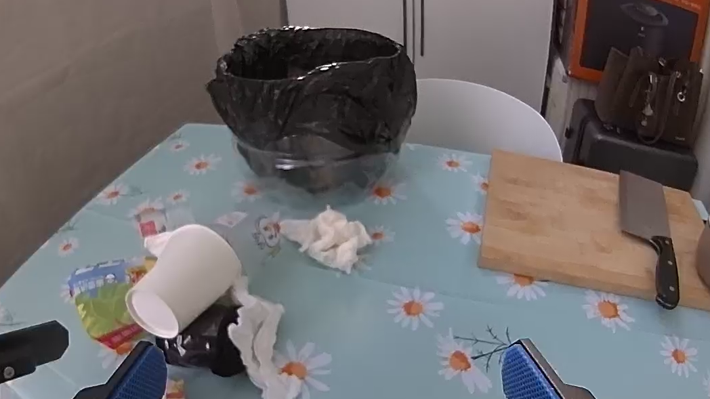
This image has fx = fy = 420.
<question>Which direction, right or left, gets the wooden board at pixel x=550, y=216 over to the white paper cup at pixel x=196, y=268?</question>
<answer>left</answer>
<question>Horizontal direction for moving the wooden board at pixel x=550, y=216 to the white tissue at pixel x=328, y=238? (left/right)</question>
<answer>left</answer>
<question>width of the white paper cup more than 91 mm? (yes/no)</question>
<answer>no</answer>
